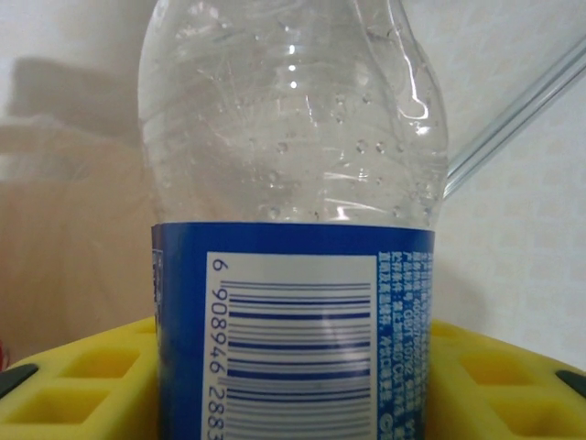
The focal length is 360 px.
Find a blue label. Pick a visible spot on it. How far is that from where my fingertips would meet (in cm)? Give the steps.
Where the fingertips would meet: at (295, 330), depth ≈ 9.5 cm
Blue label: at (294, 325), depth ≈ 5.3 cm
Forward = object depth - fingertip depth = 5.3 - 9.5 = -4.2 cm
Right of the fingertips ≈ -0.1 cm
Down from the fingertips ≈ -1.4 cm
Straight-line distance = √(forward² + right² + down²) = √((-4.2)² + (-0.1)² + (-1.4)²) = 4.4 cm
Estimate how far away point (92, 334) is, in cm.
43.9
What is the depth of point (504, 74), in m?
0.53
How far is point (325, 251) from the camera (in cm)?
5.4
